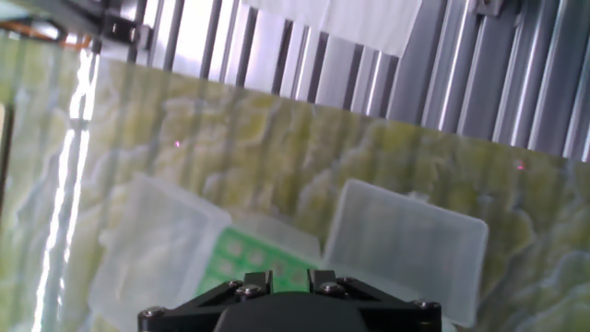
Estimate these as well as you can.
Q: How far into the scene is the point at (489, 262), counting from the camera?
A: 45.5 centimeters
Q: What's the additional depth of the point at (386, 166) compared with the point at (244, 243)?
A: 13.2 centimeters
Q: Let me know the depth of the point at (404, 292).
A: 44.9 centimeters
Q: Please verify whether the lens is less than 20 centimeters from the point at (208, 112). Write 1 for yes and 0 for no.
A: 0
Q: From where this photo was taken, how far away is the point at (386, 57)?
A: 45.1 centimeters
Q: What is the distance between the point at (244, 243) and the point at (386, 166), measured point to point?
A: 19.9 centimeters
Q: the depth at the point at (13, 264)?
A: 46.0 centimeters
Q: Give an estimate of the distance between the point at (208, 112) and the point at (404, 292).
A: 28.6 centimeters
